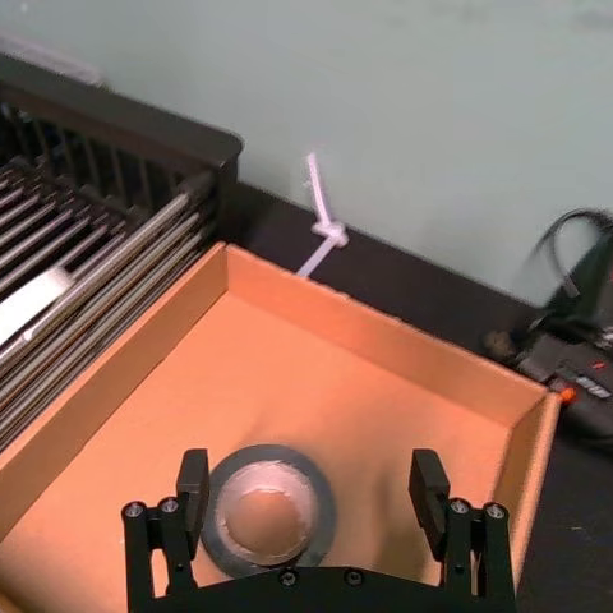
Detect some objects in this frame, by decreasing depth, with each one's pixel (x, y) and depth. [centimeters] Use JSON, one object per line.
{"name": "white plastic object", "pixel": [333, 233], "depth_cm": 35.7}
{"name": "gray tape roll", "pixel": [321, 538], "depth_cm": 20.9}

